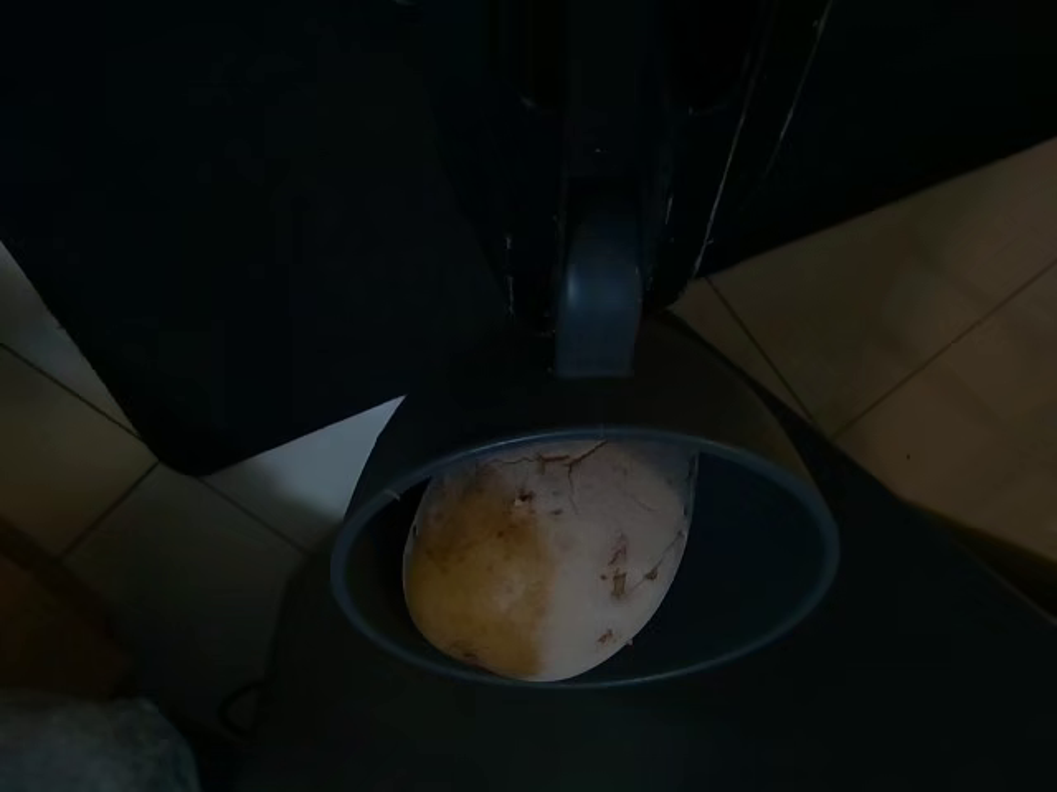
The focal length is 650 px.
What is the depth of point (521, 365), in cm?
9.8
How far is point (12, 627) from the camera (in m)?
0.54
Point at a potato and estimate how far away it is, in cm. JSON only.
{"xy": [545, 551], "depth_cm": 10.9}
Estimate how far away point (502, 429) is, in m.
0.09
